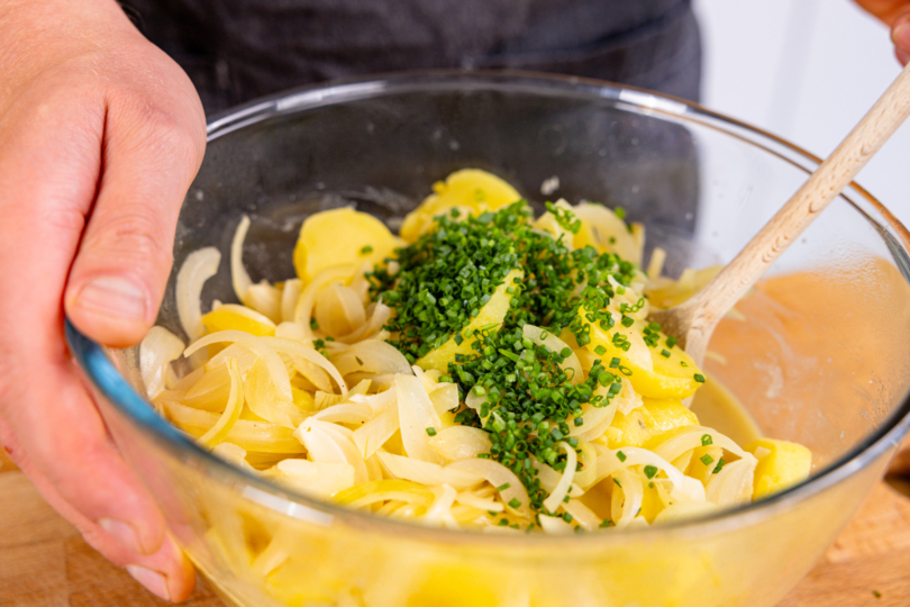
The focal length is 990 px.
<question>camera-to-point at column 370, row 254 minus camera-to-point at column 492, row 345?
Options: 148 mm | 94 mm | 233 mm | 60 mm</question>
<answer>60 mm</answer>
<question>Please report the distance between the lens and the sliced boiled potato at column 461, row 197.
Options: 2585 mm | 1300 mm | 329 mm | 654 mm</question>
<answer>329 mm</answer>
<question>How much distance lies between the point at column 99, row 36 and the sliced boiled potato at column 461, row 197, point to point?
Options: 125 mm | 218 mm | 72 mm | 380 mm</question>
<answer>125 mm</answer>
